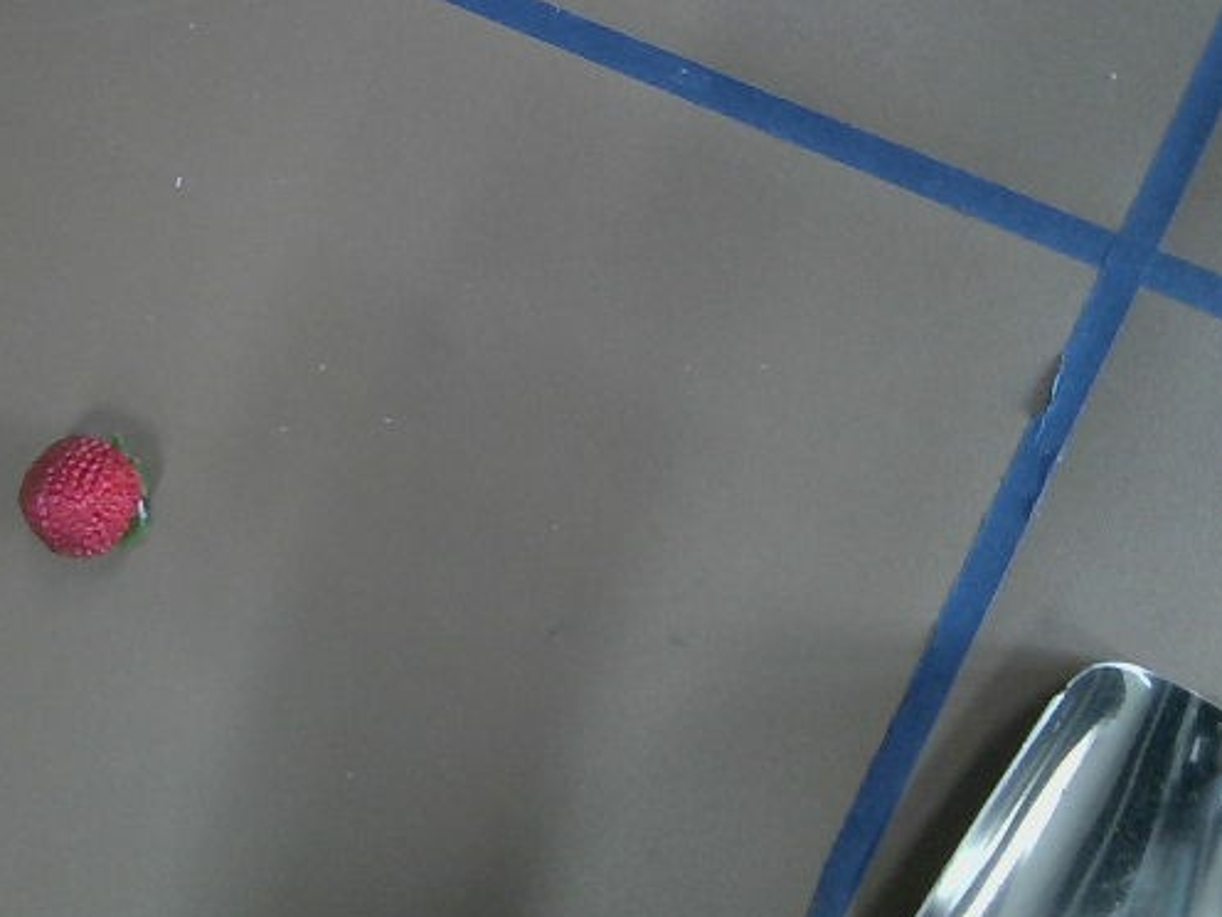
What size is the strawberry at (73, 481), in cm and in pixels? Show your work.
True size: about 3.1 cm
Edges: (50, 446), (114, 543)
Size in the image = sqrt((114 - 50)^2 + (543 - 446)^2) = 116 px
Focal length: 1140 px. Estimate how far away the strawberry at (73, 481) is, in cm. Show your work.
Depth = focal length * true size / size in the image = 1140 * 3.1 / 116 = 30.5 cm
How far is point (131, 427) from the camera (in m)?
0.32
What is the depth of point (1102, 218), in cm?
28.8
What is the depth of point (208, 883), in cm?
31.5
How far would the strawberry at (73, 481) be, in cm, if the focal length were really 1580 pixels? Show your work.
Depth = focal length * true size / size in the image = 1580 * 3.1 / 116 = 42.2 cm
